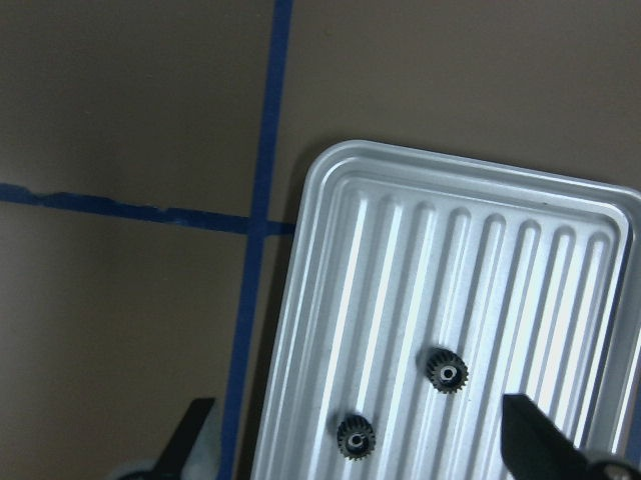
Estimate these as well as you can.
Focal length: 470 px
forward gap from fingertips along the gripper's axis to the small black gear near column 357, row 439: 0.100 metres
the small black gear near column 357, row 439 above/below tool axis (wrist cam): down 0.067 metres
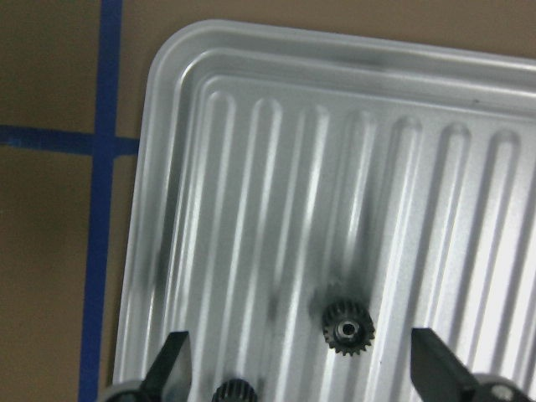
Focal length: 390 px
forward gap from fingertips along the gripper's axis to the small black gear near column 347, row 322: 0.009 metres
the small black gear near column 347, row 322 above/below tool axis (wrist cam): up 0.005 metres
